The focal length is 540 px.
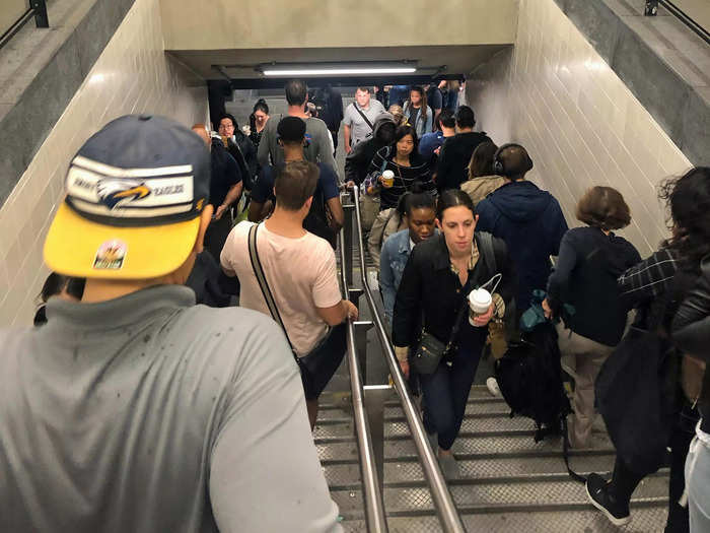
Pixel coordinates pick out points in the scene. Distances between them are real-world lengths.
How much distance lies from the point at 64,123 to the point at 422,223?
2.15 metres

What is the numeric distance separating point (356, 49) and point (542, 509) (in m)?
4.91

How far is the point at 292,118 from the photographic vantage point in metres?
3.58

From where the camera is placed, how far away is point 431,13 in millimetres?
5582

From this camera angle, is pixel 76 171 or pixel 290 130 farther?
pixel 290 130

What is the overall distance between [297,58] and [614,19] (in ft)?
12.7

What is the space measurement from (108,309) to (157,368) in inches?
4.2

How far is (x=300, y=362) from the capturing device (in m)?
2.56

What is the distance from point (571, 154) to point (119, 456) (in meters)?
4.41

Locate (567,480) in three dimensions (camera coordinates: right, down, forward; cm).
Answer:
(114, 115, 288)

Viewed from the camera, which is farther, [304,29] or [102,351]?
[304,29]

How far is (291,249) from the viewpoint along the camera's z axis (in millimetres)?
2279

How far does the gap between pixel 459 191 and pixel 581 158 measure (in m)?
1.91

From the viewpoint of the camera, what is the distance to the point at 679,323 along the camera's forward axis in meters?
1.59

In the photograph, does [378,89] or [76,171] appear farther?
[378,89]

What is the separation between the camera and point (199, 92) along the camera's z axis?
732 cm

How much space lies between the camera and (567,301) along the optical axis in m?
2.79

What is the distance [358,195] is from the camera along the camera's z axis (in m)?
5.07

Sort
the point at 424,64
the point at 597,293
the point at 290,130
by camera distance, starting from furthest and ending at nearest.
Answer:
the point at 424,64
the point at 290,130
the point at 597,293

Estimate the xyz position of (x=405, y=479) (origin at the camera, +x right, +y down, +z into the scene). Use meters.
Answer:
(0.28, 1.21, 3.04)

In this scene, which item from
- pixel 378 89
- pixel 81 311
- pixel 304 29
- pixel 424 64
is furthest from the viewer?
pixel 378 89

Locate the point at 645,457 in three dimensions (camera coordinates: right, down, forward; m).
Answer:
(1.10, 0.72, 2.04)

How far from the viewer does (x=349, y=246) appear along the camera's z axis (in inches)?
187
